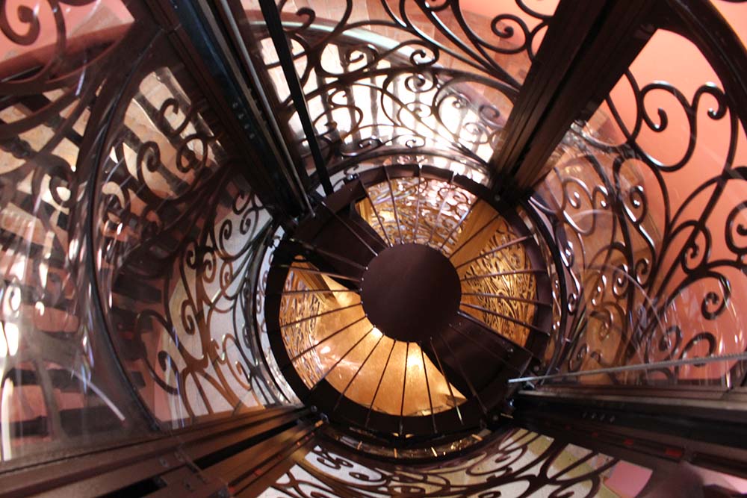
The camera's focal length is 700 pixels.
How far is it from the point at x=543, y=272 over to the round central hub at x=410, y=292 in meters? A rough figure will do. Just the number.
0.6
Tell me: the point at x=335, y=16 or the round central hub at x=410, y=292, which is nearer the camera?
point at x=335, y=16
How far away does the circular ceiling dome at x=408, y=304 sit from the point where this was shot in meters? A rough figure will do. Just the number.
3.2
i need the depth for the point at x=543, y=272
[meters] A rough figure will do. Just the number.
3.2
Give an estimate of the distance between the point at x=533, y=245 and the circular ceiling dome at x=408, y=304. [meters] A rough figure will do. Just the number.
0.6
